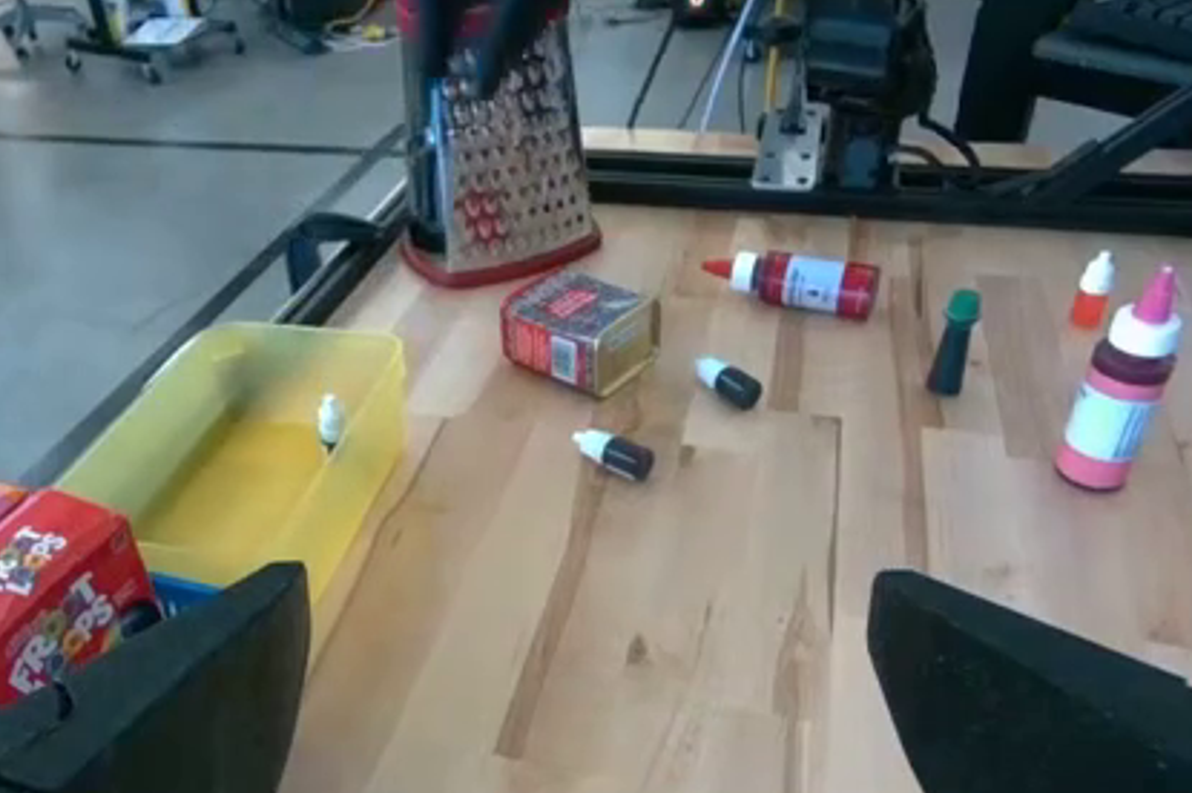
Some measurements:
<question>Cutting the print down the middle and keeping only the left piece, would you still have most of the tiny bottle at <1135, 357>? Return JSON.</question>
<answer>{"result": "no"}</answer>
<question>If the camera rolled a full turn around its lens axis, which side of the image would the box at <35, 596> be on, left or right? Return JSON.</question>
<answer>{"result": "left"}</answer>
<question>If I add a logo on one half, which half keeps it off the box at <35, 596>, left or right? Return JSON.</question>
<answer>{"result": "right"}</answer>
